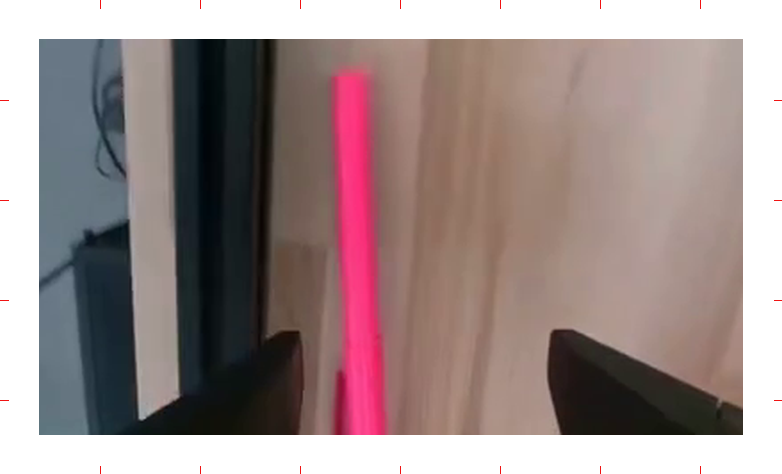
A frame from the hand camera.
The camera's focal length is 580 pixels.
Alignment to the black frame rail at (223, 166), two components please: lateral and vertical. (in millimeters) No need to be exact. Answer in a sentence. To point right at the black frame rail at (223, 166), I need to shift 48 mm left and 29 mm up.
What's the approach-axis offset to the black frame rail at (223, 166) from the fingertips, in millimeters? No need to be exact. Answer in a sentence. In the gripper's forward direction, the gap from the tips to the black frame rail at (223, 166) measures 43 mm.
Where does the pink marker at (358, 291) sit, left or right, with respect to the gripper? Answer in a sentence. To bring the tool in line with the pink marker at (358, 291), nudge it left.
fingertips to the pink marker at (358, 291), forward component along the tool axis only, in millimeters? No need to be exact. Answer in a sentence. In the pointing direction, the distance still to close between the jaws and the pink marker at (358, 291) is 50 mm.
